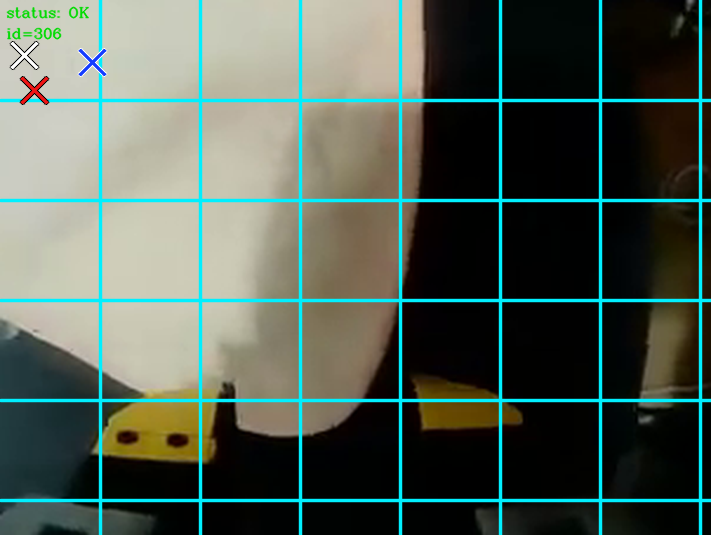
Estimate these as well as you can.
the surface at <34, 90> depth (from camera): 19.1 cm.
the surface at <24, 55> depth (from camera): 19.4 cm.
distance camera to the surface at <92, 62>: 16.7 cm.
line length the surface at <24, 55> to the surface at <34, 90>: 2.6 cm.
